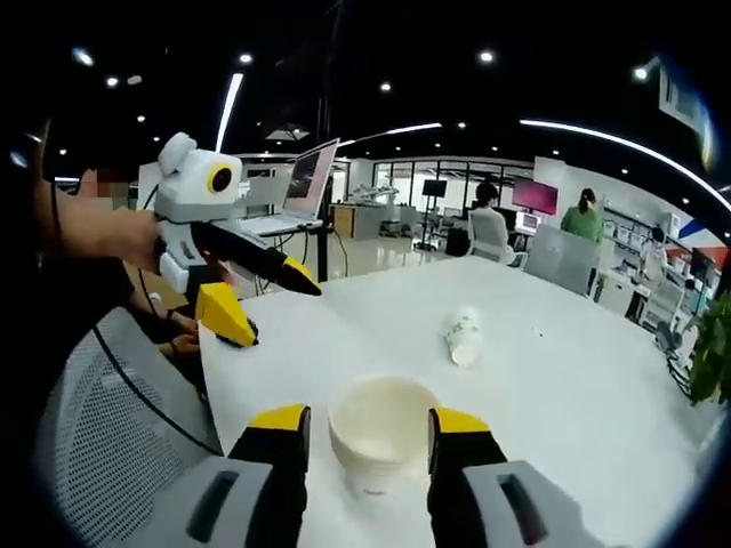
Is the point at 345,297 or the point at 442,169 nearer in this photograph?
the point at 345,297

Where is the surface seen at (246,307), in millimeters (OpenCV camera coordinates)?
(-271, 31, 492)

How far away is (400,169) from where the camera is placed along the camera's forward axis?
5127 millimetres

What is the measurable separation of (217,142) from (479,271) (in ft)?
17.888

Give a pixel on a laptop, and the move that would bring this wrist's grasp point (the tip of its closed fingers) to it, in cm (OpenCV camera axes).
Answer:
[303,194], offset (-21.7, -37.5, 58.2)

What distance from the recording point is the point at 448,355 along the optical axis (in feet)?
1.251

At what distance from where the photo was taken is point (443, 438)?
7.7 centimetres

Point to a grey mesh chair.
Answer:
(114, 421)

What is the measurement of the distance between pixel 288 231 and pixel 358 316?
297mm

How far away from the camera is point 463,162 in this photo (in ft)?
15.407

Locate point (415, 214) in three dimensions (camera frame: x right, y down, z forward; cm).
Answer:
(104.8, -174.4, 499.0)

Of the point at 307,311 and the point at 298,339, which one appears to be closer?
the point at 298,339

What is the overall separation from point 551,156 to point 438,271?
502.1 centimetres

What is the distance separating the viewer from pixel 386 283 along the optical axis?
680 mm

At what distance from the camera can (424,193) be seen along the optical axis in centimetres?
434.7

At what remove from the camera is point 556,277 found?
115.2cm

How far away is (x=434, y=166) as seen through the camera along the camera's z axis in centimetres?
489.8

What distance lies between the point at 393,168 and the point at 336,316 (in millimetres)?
5616
